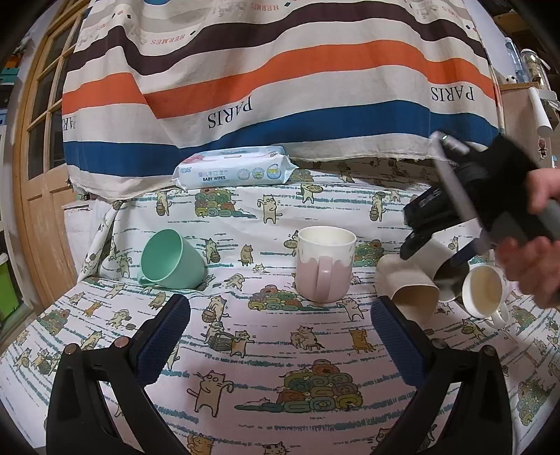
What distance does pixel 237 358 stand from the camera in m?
0.19

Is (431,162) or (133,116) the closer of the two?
(133,116)

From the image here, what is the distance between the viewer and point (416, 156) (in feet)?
1.04

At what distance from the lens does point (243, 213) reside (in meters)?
0.36

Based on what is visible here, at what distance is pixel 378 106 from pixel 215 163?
0.32 meters

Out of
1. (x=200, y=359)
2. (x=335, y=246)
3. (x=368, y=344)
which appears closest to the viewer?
(x=200, y=359)

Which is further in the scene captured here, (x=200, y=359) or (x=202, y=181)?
(x=202, y=181)

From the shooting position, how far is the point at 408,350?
6.3 centimetres

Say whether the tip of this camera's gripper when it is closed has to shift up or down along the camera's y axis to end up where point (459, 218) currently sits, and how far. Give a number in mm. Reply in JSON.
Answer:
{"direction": "up", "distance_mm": 48}

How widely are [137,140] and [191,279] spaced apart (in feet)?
0.90

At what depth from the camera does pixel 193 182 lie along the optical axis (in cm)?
34.6

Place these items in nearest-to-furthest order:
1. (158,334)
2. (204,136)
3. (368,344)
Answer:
1. (158,334)
2. (368,344)
3. (204,136)

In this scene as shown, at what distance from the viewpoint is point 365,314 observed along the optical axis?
26.1 centimetres

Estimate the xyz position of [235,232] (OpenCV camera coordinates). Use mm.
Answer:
(-76, -2, 375)

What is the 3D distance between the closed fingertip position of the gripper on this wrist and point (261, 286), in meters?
0.21

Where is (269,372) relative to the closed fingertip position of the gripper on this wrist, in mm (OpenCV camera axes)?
(-9, 100, 48)

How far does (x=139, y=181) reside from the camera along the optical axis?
33.9 centimetres

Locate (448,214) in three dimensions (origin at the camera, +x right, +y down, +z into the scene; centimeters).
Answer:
(14.6, -1.7, 14.2)

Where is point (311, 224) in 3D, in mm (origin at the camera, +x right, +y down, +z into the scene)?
(56, -16, 369)

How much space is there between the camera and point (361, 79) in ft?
1.02

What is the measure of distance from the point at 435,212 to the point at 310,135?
307 mm

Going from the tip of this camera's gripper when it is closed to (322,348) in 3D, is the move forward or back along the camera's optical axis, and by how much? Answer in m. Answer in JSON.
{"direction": "forward", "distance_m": 0.079}

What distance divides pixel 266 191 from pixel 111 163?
1.007ft

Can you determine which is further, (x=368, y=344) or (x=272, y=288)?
(x=272, y=288)

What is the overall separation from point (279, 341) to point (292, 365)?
39mm

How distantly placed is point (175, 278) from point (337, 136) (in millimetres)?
382

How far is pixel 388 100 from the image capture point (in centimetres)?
30.0
